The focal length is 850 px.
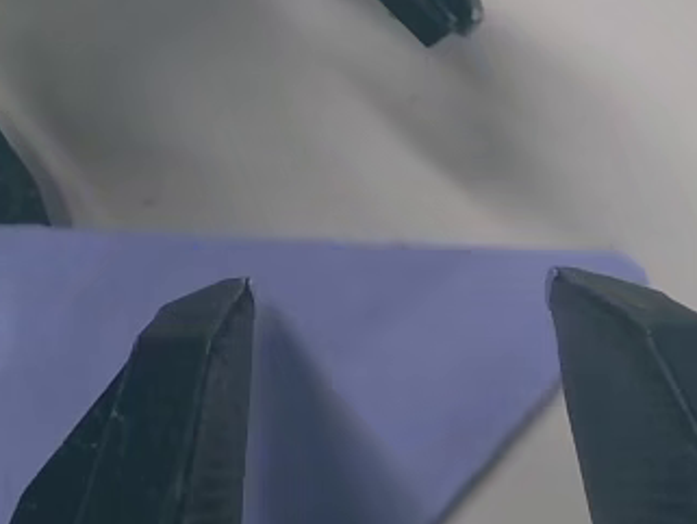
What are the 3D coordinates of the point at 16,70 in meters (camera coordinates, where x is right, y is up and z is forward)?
(-0.072, 0.041, 0.179)

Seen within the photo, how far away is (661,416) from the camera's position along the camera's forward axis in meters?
0.070

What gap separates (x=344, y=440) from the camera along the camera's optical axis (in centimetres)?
10.7

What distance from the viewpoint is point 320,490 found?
103 millimetres

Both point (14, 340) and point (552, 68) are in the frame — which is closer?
point (14, 340)

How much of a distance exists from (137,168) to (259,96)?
0.027 m

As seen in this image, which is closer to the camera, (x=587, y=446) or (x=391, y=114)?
(x=587, y=446)

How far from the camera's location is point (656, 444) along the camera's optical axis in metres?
0.072

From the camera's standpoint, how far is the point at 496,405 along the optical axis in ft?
0.362

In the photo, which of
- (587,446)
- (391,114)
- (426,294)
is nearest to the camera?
(587,446)

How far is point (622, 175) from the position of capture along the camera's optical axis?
14.2cm

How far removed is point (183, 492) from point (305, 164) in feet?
0.318

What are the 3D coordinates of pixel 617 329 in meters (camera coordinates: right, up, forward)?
(0.025, -0.006, 0.081)

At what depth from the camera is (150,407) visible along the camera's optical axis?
69 mm

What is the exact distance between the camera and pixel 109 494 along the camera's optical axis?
63 mm

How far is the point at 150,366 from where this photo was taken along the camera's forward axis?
7.3cm

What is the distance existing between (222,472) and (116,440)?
0.48 inches

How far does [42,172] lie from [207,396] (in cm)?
10.6

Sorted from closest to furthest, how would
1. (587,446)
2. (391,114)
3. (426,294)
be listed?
(587,446)
(426,294)
(391,114)

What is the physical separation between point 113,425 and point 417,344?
0.057 meters

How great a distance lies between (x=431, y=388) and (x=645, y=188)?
0.055 meters

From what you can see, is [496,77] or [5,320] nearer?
[5,320]

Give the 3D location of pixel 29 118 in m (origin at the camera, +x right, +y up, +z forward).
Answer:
(-0.066, 0.029, 0.171)
